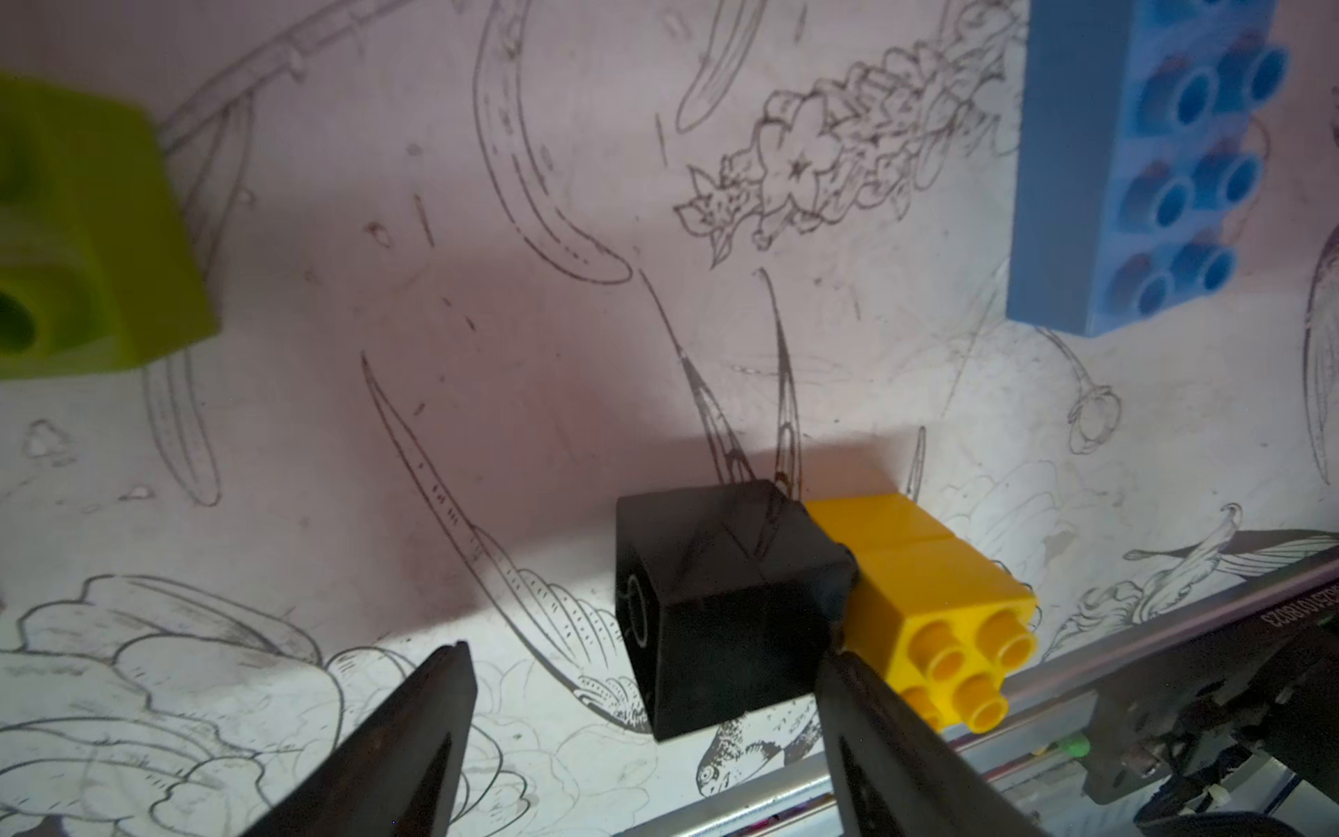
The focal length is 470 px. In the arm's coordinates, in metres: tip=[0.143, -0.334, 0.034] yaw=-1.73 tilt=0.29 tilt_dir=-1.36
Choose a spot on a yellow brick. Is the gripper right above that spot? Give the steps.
Yellow brick: at (935, 602)
Where the gripper would land: (650, 677)
Offset right in the picture ≈ 0.054 m
Offset up in the picture ≈ 0.017 m
Picture right, in the arm's axes = (cos(yaw), sin(yaw)) = (cos(-1.73), sin(-1.73)) = (-0.159, -0.987)
Picture up, in the arm's axes = (-sin(yaw), cos(yaw)) = (0.987, -0.159)
Move = offset right * picture right + offset up * picture up = 0.054 * (-0.159, -0.987) + 0.017 * (0.987, -0.159) = (0.008, -0.056) m
Target = tip + move = (0.143, -0.334) + (0.008, -0.056) = (0.151, -0.390) m
Distance to move = sqrt(0.008^2 + (-0.056)^2) = 0.057 m
Lined up (within 0.02 m)? 0.057 >= 0.02, so no
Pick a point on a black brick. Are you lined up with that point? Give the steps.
Black brick: at (717, 609)
Where the gripper would land: (650, 677)
Offset right in the picture ≈ 0.011 m
Offset up in the picture ≈ 0.022 m
Picture right, in the arm's axes = (cos(yaw), sin(yaw)) = (cos(-1.73), sin(-1.73)) = (-0.159, -0.987)
Picture up, in the arm's axes = (-sin(yaw), cos(yaw)) = (0.987, -0.159)
Move = offset right * picture right + offset up * picture up = 0.011 * (-0.159, -0.987) + 0.022 * (0.987, -0.159) = (0.020, -0.014) m
Target = tip + move = (0.143, -0.334) + (0.020, -0.014) = (0.163, -0.348) m
Distance to move = sqrt(0.020^2 + (-0.014)^2) = 0.024 m
Lined up (within 0.02 m)? 0.024 >= 0.02, so no
